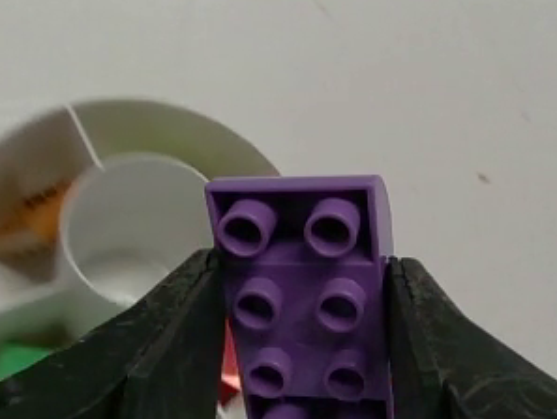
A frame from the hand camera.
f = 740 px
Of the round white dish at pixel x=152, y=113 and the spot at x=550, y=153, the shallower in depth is the round white dish at pixel x=152, y=113.
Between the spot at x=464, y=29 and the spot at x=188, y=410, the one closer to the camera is the spot at x=188, y=410.
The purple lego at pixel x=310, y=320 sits 5.7 inches from the camera.
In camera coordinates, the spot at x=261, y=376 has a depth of 6.0 inches.
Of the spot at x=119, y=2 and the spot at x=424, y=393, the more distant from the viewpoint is the spot at x=119, y=2.
